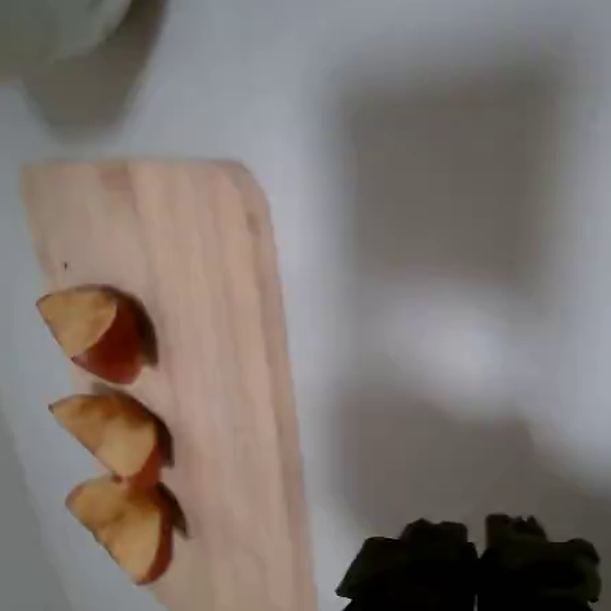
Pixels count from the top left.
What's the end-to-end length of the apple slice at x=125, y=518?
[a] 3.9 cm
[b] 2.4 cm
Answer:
[a] 3.9 cm
